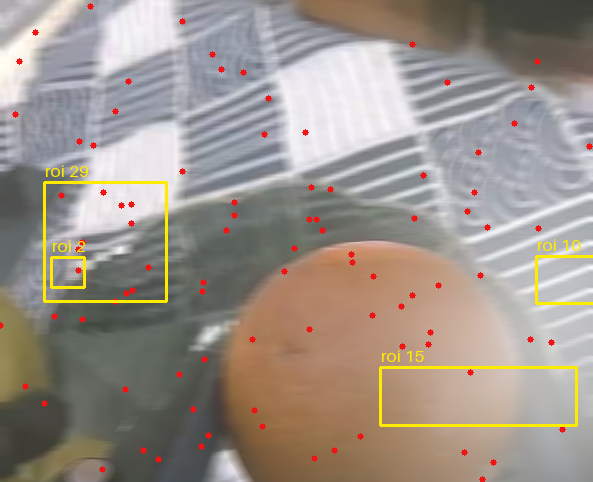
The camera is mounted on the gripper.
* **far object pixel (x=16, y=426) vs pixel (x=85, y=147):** Pixel (x=85, y=147).
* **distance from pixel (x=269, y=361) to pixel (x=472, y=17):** 32.0 inches.
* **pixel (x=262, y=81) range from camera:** 13.5 inches.
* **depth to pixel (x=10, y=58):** 17.4 inches.
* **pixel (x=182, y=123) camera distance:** 14.1 inches.
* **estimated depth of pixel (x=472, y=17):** 30.6 inches.
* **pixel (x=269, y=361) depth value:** 3.9 inches.
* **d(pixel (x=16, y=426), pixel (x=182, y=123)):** 10.3 inches.
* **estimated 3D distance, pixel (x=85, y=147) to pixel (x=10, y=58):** 6.2 inches.
